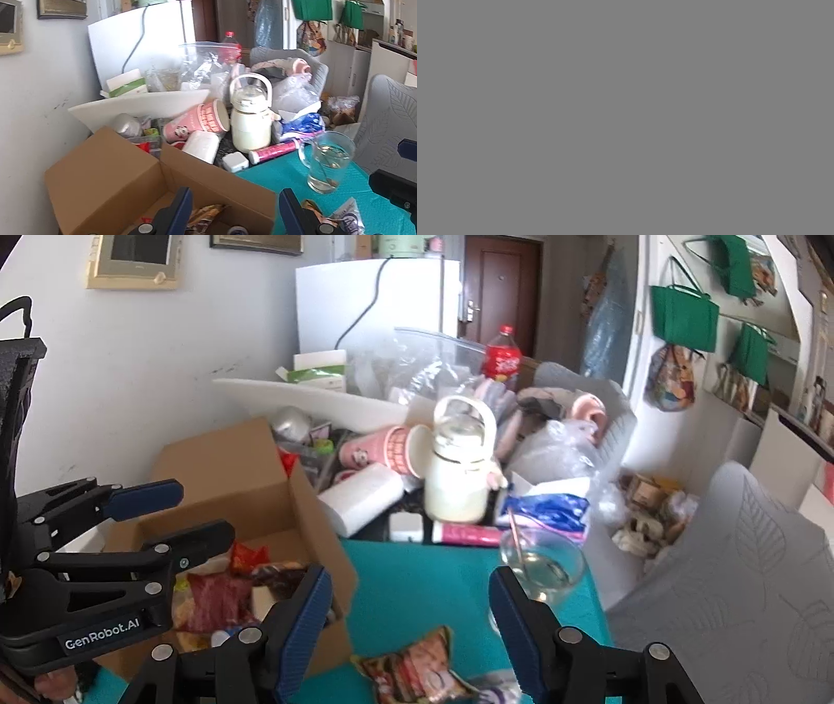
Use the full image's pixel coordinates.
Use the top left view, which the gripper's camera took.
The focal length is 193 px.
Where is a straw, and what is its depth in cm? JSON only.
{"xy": [324, 172], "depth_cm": 33.2}
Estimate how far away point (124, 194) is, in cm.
28.3
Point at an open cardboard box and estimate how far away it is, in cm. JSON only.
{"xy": [115, 180], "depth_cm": 28.9}
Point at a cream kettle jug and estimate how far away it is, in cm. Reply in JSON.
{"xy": [250, 121], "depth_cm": 43.1}
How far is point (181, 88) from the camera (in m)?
0.554
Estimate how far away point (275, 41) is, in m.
1.844
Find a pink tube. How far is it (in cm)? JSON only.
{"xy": [274, 152], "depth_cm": 45.9}
